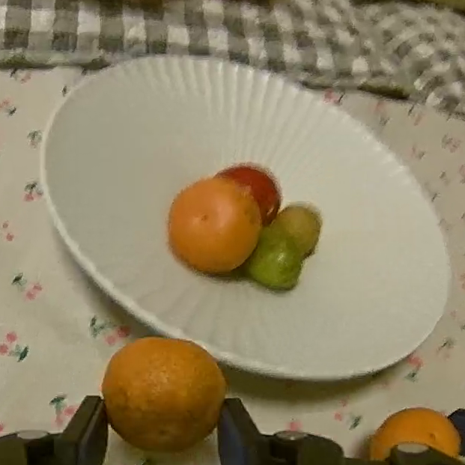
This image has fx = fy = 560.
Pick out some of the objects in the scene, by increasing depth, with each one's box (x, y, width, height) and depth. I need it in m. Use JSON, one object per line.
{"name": "green fruit", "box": [245, 225, 58, 65], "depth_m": 0.252}
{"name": "red tomato", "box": [217, 164, 64, 61], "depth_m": 0.271}
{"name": "green fruit", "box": [271, 204, 50, 54], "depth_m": 0.272}
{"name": "white plate", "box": [41, 57, 409, 323], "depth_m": 0.276}

